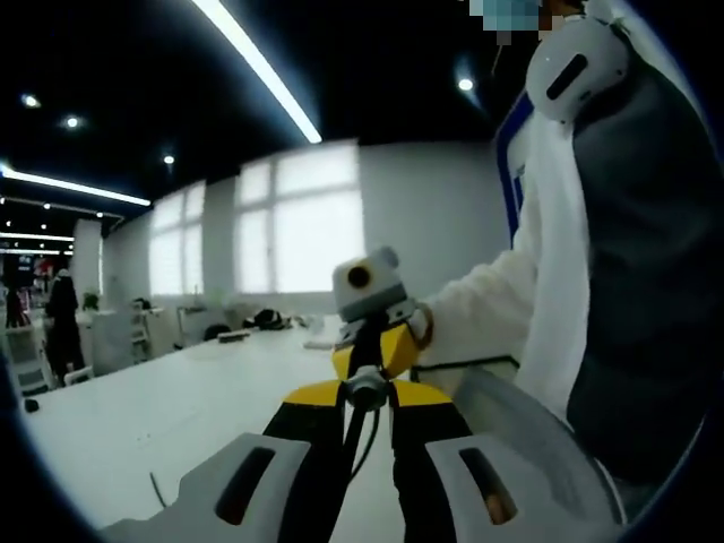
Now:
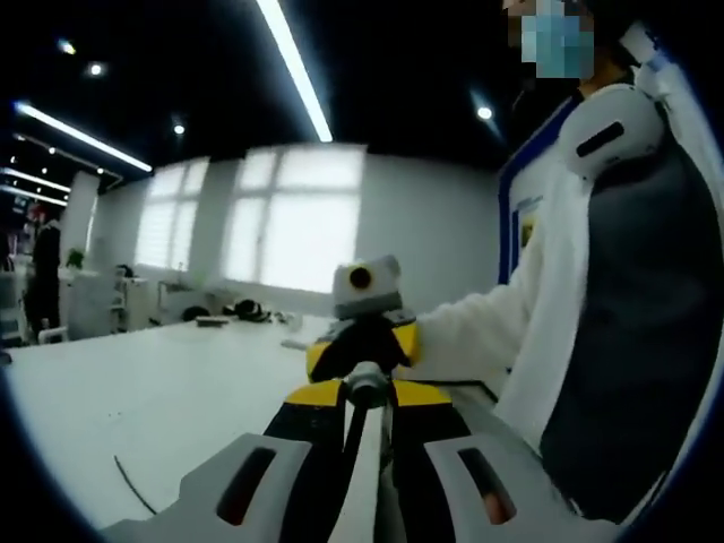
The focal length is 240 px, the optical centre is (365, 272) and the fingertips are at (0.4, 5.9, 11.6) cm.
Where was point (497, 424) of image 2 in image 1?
[517, 395]
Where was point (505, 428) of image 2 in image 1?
[525, 398]
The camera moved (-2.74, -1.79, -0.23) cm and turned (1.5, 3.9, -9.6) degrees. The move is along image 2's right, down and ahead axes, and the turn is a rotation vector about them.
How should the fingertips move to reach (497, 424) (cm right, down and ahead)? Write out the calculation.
Match in image 1: (517, 395)
Lens distortion: too large to triangulate
Depth by eye ~ 21.9 cm
Right of the camera ~ 16.4 cm
Down from the camera ~ 18.9 cm
Offset = (right, down, depth) - fingertips = (16.4, 18.9, 21.9) - (0.4, 5.9, 11.6) = (16.0, 13.0, 10.3) cm
Would the fingertips close on that exact spot? no
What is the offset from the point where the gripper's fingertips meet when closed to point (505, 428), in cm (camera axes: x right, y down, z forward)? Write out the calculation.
Match in image 1: (525, 398)
Lens distortion: too large to triangulate
Depth by eye ~ 20.7 cm
Right of the camera ~ 17.0 cm
Down from the camera ~ 18.9 cm
Offset = (right, down, depth) - fingertips = (17.0, 18.9, 20.7) - (0.4, 5.9, 11.6) = (16.6, 13.0, 9.1) cm
Would the fingertips close on that exact spot? no
